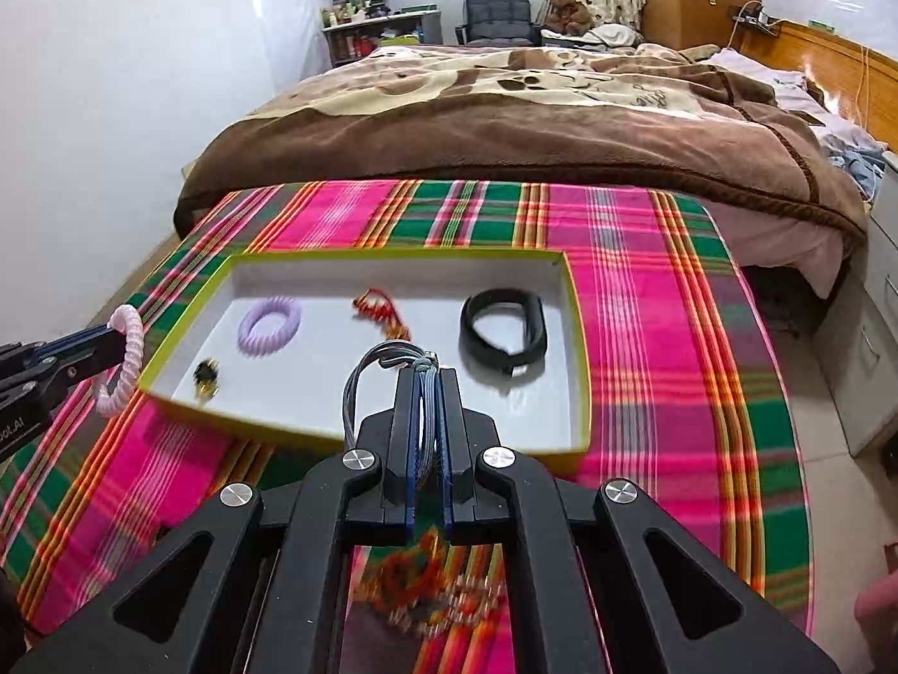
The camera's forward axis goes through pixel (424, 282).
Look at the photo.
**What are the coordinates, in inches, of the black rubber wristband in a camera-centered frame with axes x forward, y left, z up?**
[8.9, -1.6, -1.7]

